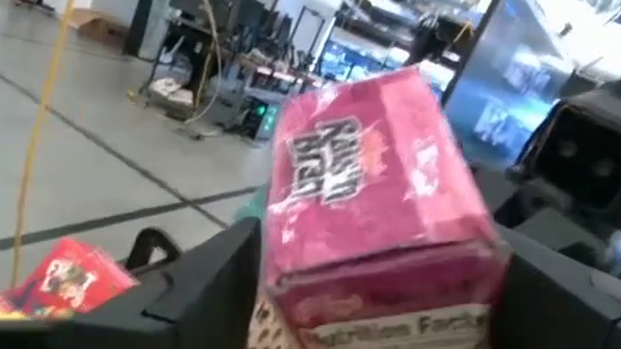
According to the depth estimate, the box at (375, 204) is 0.085 m from the camera.
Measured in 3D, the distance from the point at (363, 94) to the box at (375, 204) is 0.039 m.
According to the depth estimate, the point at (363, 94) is 0.113 m from the camera.
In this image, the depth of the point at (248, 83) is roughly 4.718 m.
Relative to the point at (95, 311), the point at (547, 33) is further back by 1.027 m.
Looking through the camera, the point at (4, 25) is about 4.409 m away.
